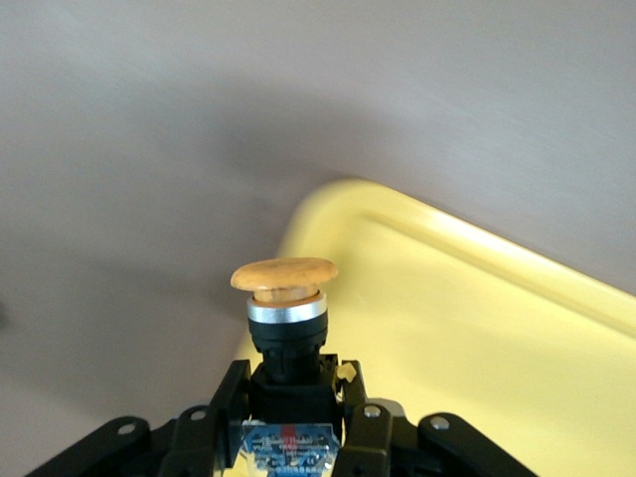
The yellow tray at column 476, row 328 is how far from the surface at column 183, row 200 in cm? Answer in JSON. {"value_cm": 19.9}
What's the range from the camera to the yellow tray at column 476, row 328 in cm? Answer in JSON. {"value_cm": 23.2}
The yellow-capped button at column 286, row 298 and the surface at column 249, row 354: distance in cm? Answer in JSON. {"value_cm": 14.6}
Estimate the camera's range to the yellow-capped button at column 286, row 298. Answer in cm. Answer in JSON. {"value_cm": 13.4}
